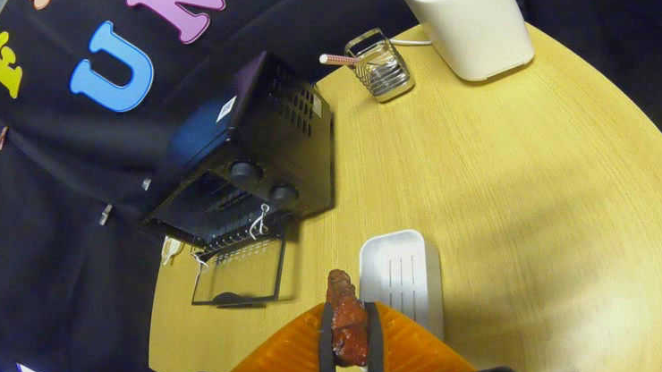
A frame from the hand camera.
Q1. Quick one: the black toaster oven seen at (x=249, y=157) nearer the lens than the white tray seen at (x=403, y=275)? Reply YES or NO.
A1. NO.

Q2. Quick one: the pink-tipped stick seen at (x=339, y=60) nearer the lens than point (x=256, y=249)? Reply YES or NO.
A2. YES.

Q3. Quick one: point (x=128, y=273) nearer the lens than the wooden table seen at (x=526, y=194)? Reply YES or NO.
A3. NO.

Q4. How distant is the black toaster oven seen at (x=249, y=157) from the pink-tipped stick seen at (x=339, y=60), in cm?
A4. 22.1 centimeters.

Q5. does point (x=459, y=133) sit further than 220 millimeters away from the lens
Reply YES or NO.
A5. YES.

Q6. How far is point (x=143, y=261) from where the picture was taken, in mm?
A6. 1062 millimeters.

